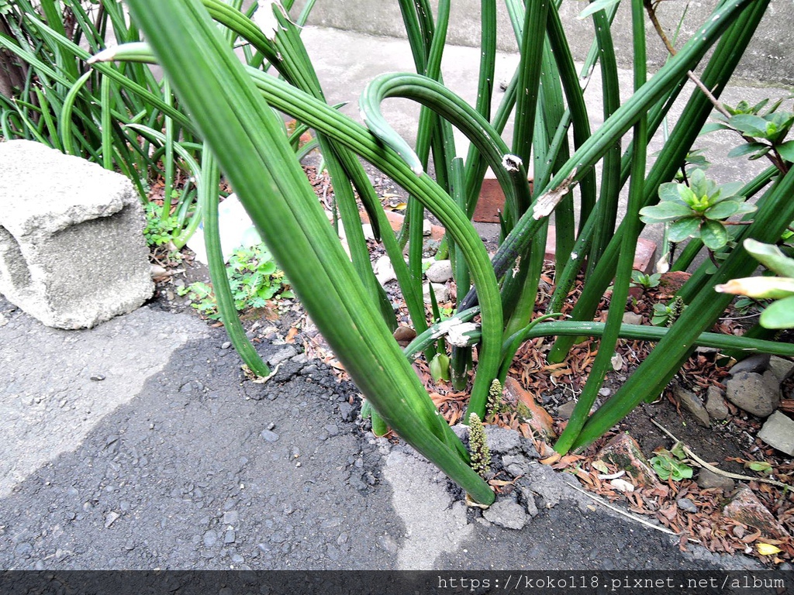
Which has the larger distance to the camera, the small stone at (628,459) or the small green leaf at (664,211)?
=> The small stone, by depth.
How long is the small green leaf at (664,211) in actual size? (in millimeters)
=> It measures roughly 43 millimeters.
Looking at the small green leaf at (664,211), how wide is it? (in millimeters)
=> Approximately 16 millimeters.
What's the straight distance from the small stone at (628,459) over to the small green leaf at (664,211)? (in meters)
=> Roughly 0.295 meters in a straight line.
